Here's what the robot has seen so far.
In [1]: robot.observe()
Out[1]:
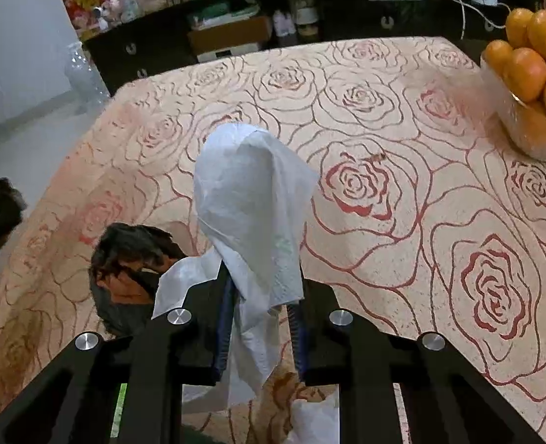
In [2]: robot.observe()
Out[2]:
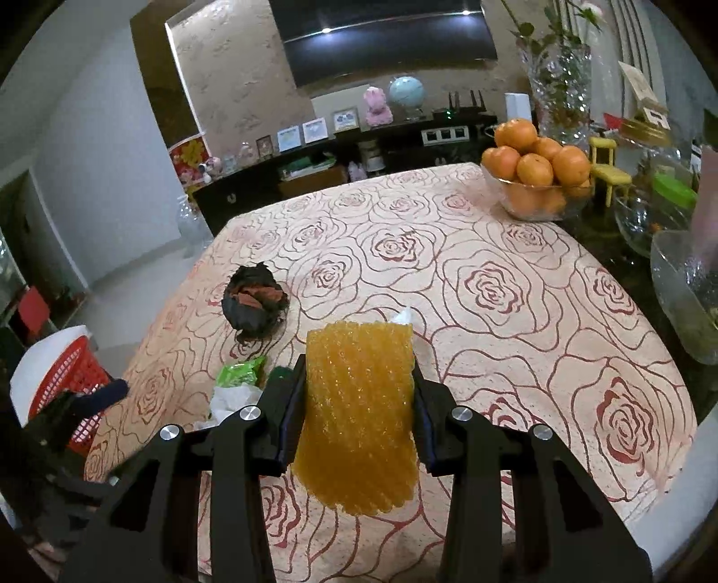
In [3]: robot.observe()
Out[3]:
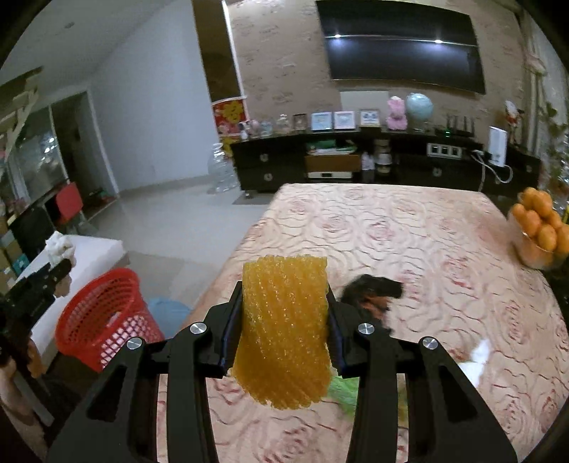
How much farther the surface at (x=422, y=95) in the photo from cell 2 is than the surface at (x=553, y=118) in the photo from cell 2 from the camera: 0.789 metres.
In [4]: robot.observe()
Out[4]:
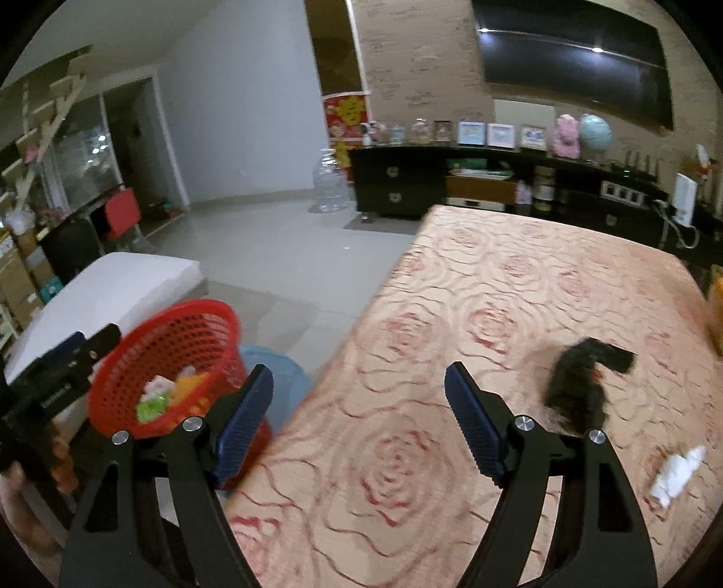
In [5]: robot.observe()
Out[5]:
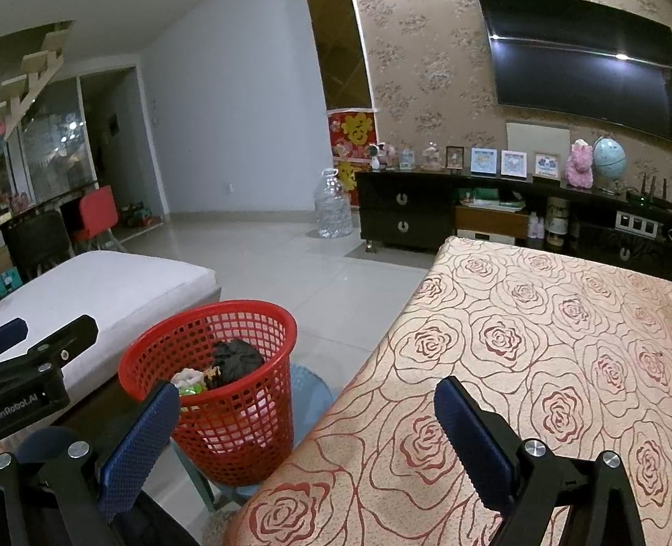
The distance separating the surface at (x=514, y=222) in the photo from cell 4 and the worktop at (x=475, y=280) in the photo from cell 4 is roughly 0.243 metres.
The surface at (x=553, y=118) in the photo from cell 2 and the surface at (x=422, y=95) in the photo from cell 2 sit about 1.058 metres from each other.
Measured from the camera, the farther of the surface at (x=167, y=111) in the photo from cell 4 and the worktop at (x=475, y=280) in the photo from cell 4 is the surface at (x=167, y=111) in the photo from cell 4.
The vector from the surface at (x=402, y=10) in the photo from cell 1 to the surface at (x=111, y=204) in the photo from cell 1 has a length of 1.185 metres.
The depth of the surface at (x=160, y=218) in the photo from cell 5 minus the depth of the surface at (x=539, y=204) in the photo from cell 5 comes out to 2.197 metres.
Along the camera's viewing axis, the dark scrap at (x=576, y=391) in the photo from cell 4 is 0.160 metres out.
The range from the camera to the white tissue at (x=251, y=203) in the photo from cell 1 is 0.102 metres.
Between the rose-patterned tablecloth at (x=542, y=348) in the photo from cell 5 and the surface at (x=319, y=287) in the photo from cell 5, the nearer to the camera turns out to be the rose-patterned tablecloth at (x=542, y=348) in the photo from cell 5.
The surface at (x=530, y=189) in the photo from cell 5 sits 1.172 metres from the camera.
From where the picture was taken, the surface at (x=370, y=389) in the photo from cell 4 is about 0.251 metres away.
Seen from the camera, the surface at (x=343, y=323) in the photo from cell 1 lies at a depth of 0.078 metres.
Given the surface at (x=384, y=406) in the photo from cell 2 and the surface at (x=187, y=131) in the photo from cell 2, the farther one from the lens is the surface at (x=187, y=131) in the photo from cell 2.
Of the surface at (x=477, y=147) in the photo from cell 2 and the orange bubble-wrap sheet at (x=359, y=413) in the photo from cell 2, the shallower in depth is the orange bubble-wrap sheet at (x=359, y=413) in the photo from cell 2.
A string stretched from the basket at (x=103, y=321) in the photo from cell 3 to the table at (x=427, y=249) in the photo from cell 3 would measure 0.647 metres.
